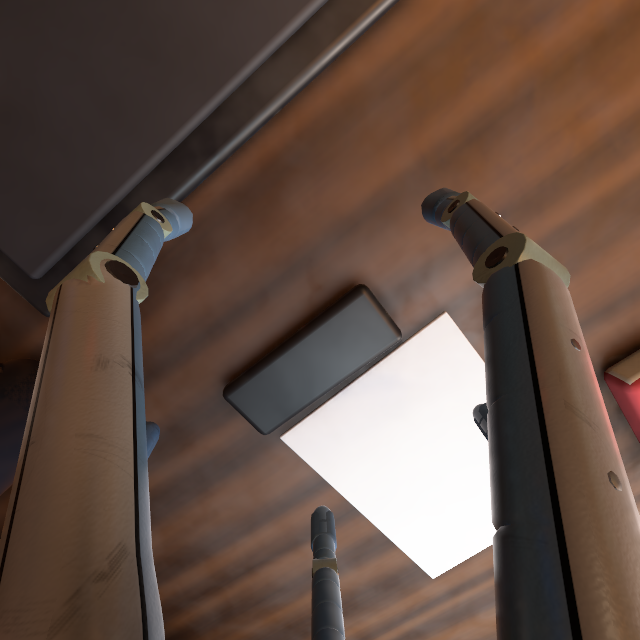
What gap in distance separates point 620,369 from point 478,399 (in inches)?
4.01

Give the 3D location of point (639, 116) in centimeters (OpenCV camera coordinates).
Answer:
(19.4, -12.4, 19.2)

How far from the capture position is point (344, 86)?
182 millimetres

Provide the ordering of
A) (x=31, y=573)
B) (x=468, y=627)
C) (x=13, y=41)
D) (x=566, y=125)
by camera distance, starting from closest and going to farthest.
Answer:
(x=31, y=573) → (x=13, y=41) → (x=566, y=125) → (x=468, y=627)

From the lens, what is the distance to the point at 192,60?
162mm

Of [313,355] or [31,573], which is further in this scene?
[313,355]

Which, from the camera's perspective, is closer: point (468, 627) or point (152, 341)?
point (152, 341)

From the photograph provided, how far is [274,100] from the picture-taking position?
17.4 cm

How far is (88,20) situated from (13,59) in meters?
0.044

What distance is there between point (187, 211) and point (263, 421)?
0.506ft

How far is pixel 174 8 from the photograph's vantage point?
15.5cm

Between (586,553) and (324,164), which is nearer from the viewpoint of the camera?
(586,553)

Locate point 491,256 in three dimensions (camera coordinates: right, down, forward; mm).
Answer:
(39, -14, 72)

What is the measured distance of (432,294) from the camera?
22.2 cm

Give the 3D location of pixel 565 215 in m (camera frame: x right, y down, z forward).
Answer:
(0.162, -0.069, 0.209)

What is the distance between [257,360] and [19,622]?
8.07 inches

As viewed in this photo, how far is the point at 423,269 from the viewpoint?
21.7 centimetres

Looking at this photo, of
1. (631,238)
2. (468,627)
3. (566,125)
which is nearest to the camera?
(566,125)

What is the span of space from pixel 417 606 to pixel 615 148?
0.426 meters

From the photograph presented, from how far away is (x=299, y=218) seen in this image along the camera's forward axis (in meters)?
0.204

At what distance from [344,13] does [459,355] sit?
0.217m

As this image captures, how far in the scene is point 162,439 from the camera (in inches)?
9.88

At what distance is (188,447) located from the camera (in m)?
0.254
